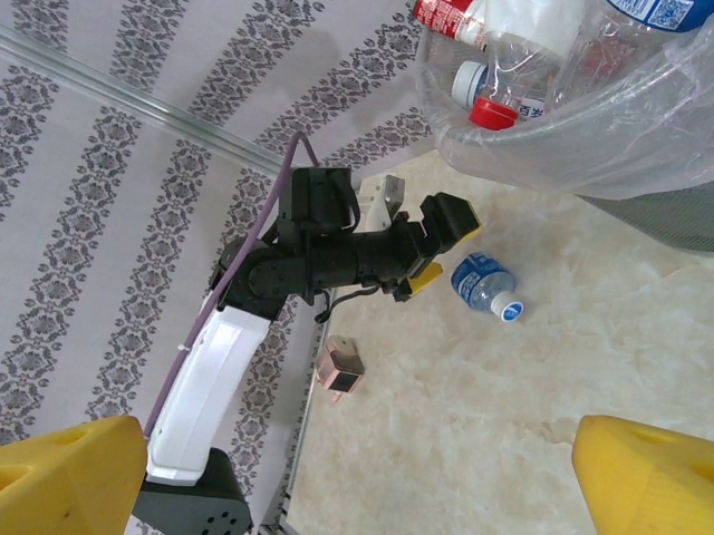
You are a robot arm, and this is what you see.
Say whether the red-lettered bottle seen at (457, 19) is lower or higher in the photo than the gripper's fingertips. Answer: Higher.
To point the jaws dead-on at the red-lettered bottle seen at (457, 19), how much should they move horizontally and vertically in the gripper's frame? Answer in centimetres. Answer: 7.6 cm right and 10.1 cm up.
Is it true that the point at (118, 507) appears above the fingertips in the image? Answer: No.
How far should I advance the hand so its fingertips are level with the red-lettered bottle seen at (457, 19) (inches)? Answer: 12.1 in.
